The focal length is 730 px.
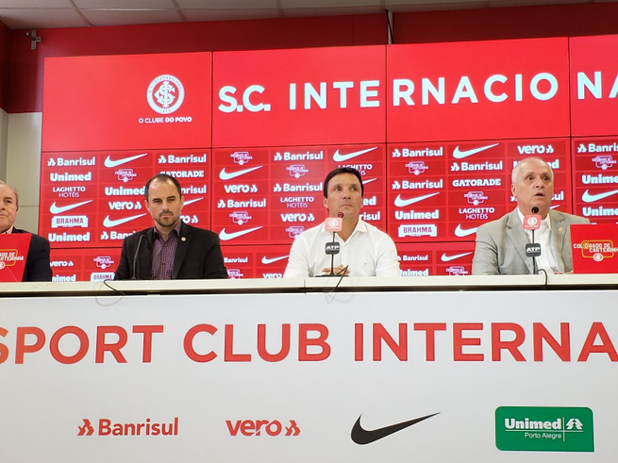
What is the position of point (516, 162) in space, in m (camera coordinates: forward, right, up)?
(4.26, 1.20, 0.40)

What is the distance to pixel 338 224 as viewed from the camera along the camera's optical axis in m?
2.62

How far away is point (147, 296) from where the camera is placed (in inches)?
93.0

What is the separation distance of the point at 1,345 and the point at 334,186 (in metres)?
1.59

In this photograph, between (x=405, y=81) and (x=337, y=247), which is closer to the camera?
(x=337, y=247)

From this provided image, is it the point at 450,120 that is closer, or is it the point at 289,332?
the point at 289,332

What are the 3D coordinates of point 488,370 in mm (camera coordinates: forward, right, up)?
(2199, 538, -416)

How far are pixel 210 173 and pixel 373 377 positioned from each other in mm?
2489

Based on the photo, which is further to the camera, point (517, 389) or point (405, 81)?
point (405, 81)

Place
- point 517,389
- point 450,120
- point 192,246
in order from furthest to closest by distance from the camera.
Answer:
point 450,120
point 192,246
point 517,389

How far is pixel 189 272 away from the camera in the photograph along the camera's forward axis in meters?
3.31

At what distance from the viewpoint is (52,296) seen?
2.40 m

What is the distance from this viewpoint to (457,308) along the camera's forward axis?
2248mm

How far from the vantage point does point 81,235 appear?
4444 millimetres

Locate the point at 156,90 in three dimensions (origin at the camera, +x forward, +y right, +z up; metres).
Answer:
(4.55, -0.96, 0.88)

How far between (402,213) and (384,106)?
2.18ft

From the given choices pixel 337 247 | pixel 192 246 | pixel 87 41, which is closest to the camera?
pixel 337 247

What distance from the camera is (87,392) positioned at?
2304 mm

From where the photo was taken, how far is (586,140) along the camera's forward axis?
4.23m

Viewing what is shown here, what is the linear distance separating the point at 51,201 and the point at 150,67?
1043 millimetres

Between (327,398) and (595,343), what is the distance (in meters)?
0.81

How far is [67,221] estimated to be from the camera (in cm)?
445

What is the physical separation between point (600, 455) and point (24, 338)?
1.81 metres
